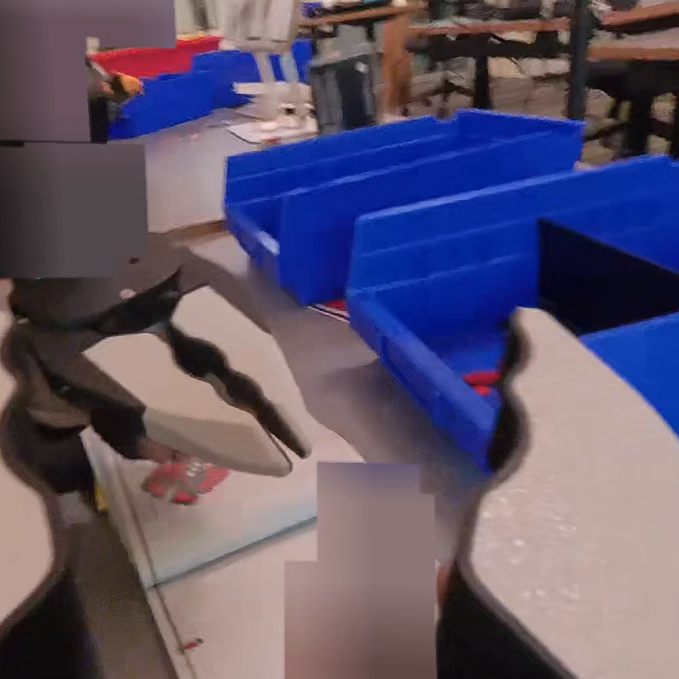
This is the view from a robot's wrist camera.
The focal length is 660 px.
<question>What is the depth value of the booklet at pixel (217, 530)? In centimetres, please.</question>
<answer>The camera is 32.2 cm from the booklet at pixel (217, 530).</answer>
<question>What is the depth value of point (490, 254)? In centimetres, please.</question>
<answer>The camera is 49.3 cm from point (490, 254).</answer>
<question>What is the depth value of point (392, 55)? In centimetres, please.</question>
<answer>The camera is 501.3 cm from point (392, 55).</answer>
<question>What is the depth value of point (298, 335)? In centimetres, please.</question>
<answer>The camera is 53.1 cm from point (298, 335).</answer>
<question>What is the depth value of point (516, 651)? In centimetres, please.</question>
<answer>The camera is 6.7 cm from point (516, 651).</answer>
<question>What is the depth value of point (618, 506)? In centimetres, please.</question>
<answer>The camera is 8.3 cm from point (618, 506).</answer>
